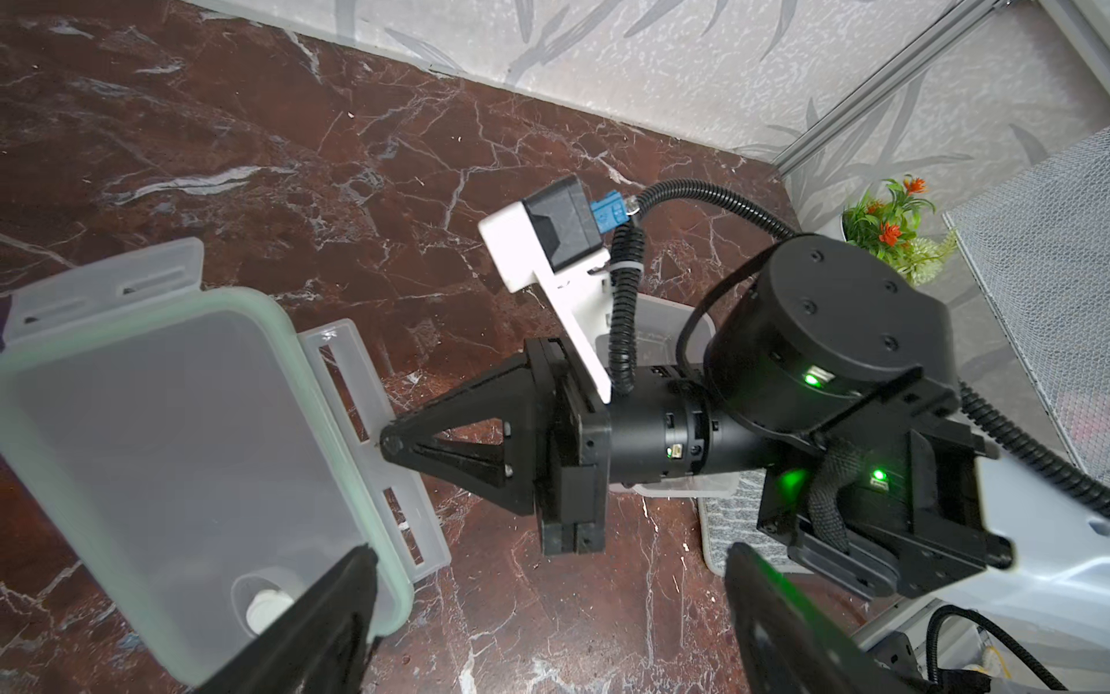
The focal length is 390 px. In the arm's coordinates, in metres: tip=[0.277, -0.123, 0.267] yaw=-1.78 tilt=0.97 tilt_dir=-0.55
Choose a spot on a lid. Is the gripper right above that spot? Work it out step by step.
Lid: pixel (163, 432)
Spot straight below the gripper: (439, 548)
Gap right in the image ≈ -0.119 m
Gap up in the image ≈ 0.042 m
Image right, in the arm's axes = (cos(yaw), sin(yaw)) = (cos(-1.78), sin(-1.78)) = (-0.208, -0.978)
Image up, in the arm's axes = (-sin(yaw), cos(yaw)) = (0.978, -0.208)
Move = gap right · image right + gap up · image up = -0.119 · (-0.208, -0.978) + 0.042 · (0.978, -0.208) = (0.066, 0.108) m
Target = tip + move = (0.277, -0.123) + (0.066, 0.108) = (0.343, -0.015) m
Length of the move = √(0.066² + 0.108²) = 0.127 m
Lined up (within 0.02 m)? 0.127 ≥ 0.02, so no
